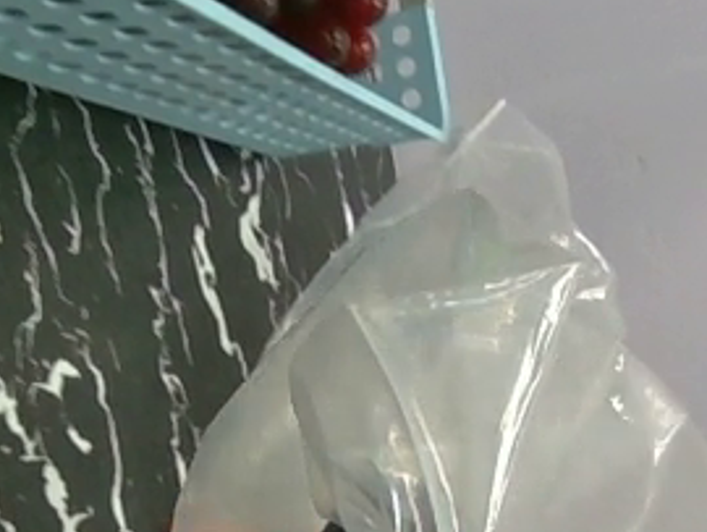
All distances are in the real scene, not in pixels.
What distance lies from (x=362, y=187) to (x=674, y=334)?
9.77 inches

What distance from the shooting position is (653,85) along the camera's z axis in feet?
2.251

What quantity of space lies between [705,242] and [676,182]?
0.045 m

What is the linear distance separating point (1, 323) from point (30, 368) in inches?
0.65

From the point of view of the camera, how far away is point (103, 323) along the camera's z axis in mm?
340

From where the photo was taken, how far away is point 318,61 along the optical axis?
1.109 ft

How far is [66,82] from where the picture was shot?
324 millimetres

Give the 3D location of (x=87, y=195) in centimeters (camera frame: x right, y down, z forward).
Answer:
(-8.6, -2.2, 34.5)

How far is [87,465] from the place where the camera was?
31.5cm

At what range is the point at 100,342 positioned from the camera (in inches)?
13.24

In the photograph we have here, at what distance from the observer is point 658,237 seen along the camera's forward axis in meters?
0.692

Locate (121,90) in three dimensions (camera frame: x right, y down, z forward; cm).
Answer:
(-7.3, -5.5, 33.7)

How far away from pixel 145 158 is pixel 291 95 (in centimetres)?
6.2

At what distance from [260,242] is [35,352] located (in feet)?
0.564

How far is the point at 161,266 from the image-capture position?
380mm

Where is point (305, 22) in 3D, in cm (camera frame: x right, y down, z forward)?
(-1.5, -7.5, 33.1)

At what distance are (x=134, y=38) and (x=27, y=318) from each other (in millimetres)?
87

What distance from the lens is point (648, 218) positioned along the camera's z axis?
2.274 feet
